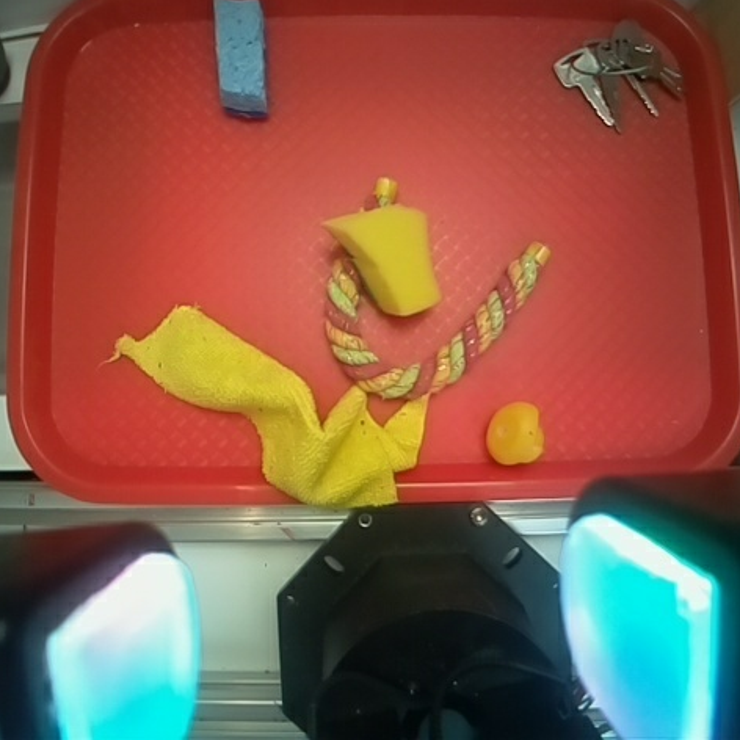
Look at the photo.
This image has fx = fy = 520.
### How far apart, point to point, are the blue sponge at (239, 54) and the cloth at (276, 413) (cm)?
around 19.9 cm

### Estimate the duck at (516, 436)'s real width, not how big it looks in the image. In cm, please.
around 3.0 cm

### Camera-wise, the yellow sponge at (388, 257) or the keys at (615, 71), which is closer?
the yellow sponge

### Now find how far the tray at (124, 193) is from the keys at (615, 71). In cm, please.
around 29.9 cm

